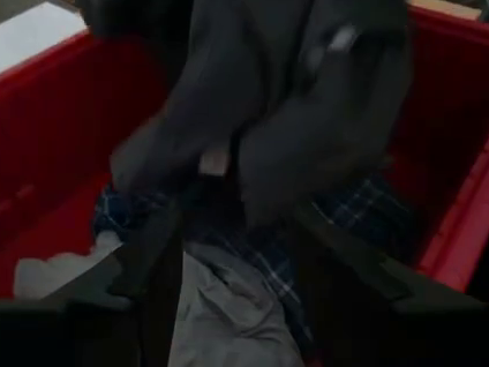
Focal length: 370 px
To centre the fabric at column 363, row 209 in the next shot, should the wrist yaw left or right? Right
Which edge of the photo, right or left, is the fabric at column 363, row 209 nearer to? Right
